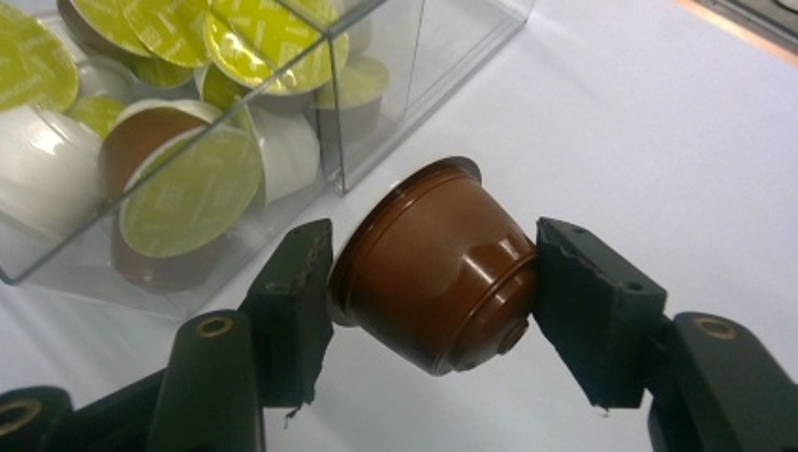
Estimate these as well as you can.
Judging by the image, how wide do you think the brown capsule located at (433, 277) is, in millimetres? 41 millimetres
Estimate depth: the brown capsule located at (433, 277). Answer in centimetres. 8.4 centimetres
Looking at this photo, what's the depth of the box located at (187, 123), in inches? 5.1 inches
